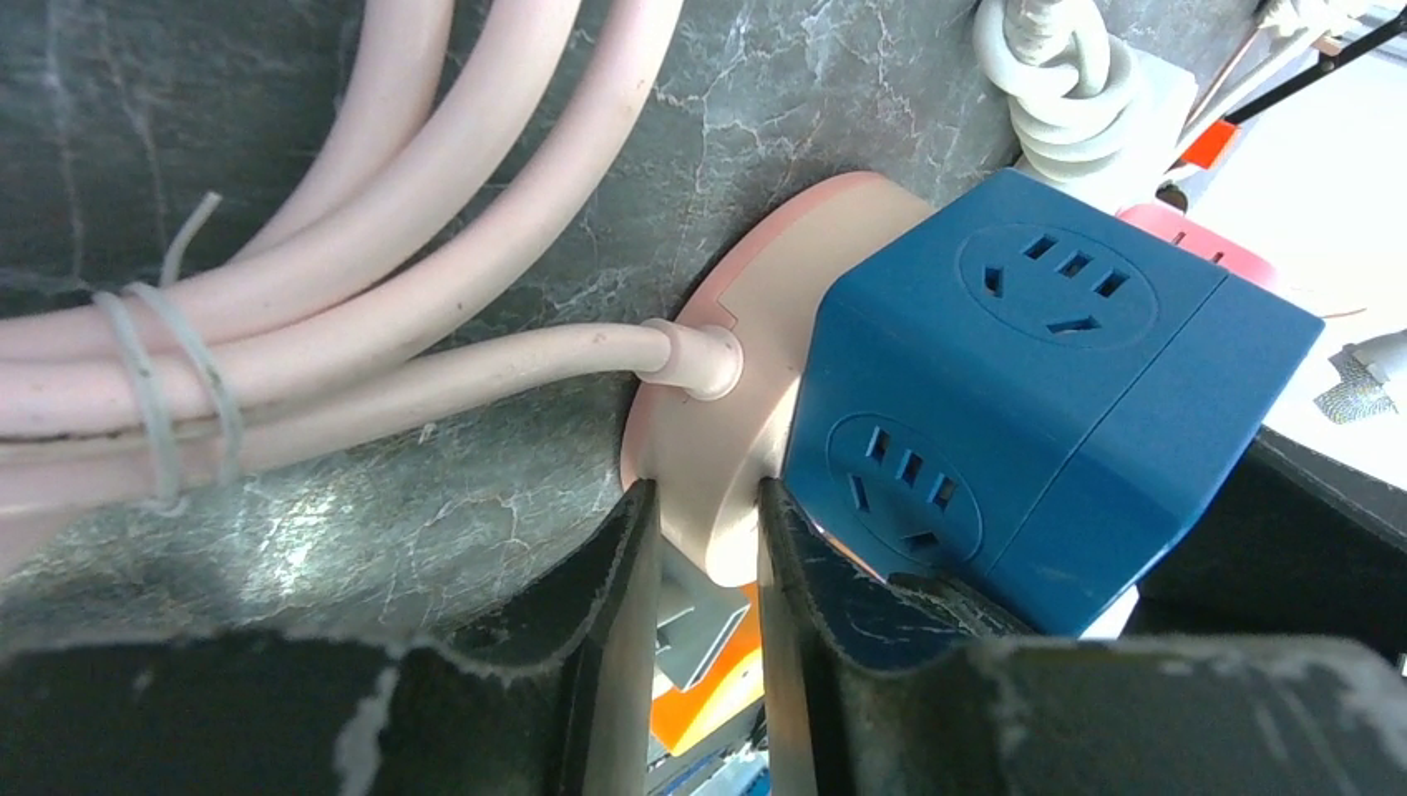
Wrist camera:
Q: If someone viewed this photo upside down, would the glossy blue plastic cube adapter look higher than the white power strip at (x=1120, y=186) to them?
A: yes
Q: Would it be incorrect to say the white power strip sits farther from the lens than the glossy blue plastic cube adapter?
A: no
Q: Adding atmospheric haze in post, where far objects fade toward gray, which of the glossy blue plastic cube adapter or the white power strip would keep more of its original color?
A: the glossy blue plastic cube adapter
